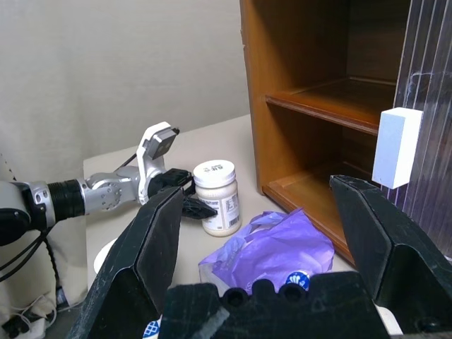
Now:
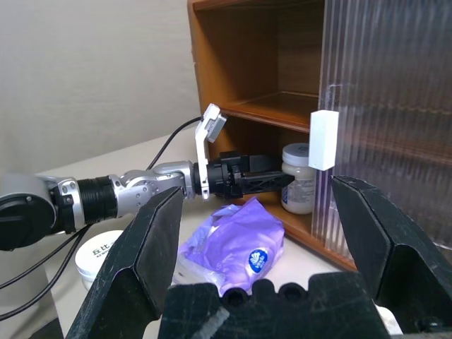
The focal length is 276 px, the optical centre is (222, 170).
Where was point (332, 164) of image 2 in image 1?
[407, 181]
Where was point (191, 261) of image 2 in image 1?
[217, 277]
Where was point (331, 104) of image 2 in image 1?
[413, 100]
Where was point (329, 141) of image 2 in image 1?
[404, 150]
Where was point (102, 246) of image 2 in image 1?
hidden
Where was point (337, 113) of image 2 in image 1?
[420, 112]
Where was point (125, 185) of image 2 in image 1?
moved
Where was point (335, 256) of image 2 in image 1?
hidden
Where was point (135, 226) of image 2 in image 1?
on the gripper
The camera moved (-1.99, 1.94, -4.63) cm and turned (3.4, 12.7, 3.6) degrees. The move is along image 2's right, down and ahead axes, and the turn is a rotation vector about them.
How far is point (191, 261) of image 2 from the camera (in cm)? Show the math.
Match in image 1: (217, 277)
Lens distortion: small
With the camera's turn undone = (217, 277) rotated by (-3.4, -12.7, -3.6) degrees = (161, 302)
Disparity in y = 302 - 261 = 41 px
Pixels from centre = 302 - 170 = 132 px
Depth = (focal length * move down - pixels from centre * move ahead) / disparity = (276 * 1.94 - 132 * (-4.63)) / 41 = (535.44 - (-611.16)) / 41 = 1146.6 / 41 = 28.0 cm
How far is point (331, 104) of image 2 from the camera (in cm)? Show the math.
Match in image 1: (413, 100)
Lens distortion: too large to triangulate
Depth by eye ≈ 26.7 cm
